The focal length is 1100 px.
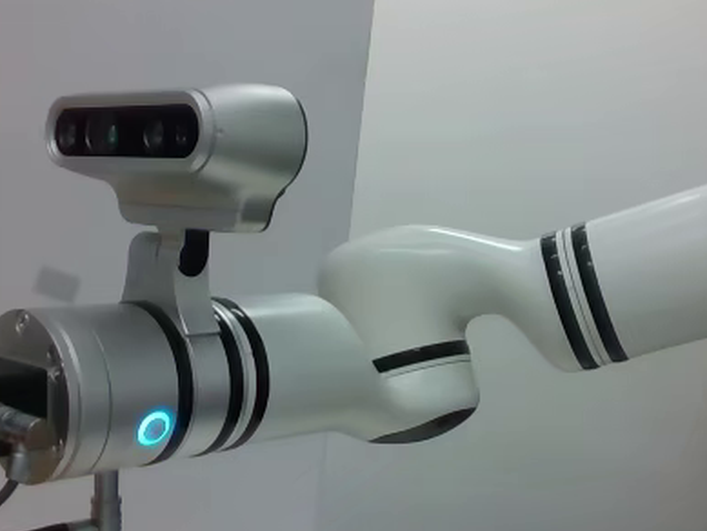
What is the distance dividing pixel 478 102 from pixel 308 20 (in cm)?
170.1

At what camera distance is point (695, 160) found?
2443 millimetres

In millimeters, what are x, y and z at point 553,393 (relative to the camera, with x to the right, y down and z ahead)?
(463, 299, 2602)

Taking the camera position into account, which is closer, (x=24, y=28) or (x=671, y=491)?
(x=24, y=28)

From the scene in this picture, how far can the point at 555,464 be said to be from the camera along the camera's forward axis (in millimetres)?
2612

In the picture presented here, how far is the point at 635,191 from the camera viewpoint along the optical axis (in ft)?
8.03

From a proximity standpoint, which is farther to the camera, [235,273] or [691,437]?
[691,437]

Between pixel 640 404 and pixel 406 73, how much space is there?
93.5 cm

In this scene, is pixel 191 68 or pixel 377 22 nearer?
pixel 191 68

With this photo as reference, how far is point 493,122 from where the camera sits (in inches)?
95.92

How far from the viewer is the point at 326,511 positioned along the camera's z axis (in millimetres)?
2626

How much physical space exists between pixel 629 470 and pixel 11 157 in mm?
2117

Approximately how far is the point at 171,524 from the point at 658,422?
6.645 feet

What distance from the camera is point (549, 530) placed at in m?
2.62

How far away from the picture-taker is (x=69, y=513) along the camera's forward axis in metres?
0.77

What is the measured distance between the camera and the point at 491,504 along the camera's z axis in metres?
2.62

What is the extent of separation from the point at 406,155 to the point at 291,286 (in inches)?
66.68

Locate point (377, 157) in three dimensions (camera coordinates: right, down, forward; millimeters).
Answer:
(51, -236, 2435)

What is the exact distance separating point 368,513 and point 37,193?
1983 millimetres

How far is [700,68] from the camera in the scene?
2436 mm

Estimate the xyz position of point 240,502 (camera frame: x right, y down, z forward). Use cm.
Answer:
(-7.9, 16.7, 76.8)
